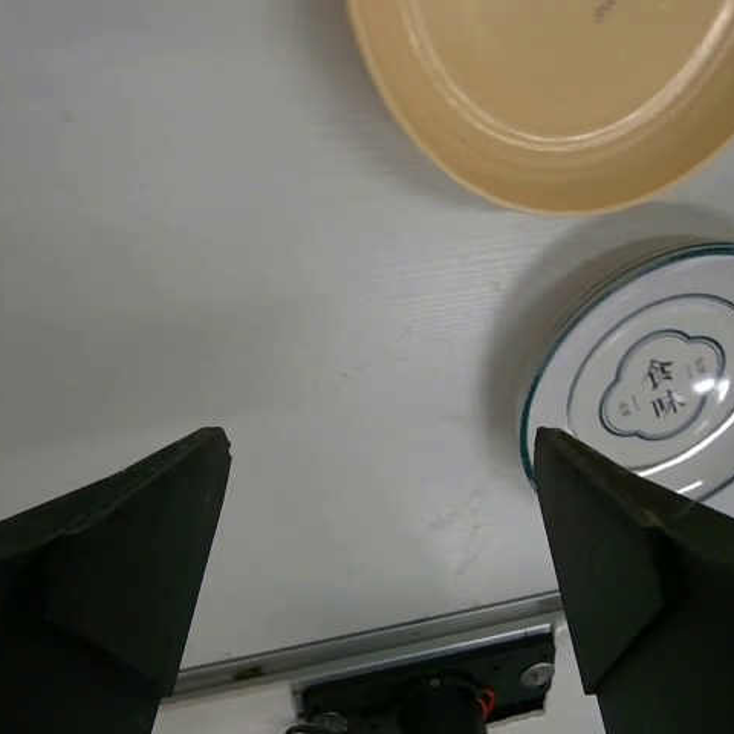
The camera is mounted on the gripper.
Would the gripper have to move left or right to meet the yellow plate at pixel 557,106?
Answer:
Right.
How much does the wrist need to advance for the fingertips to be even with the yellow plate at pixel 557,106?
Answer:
16.8 cm.
